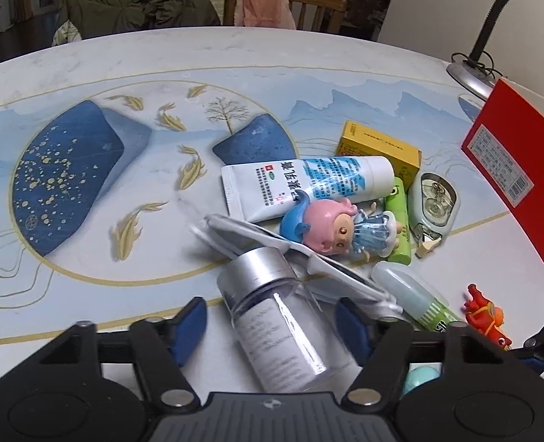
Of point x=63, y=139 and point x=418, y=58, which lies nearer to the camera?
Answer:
point x=63, y=139
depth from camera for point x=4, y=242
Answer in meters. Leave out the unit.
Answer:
0.161
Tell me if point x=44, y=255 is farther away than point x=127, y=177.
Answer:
No.
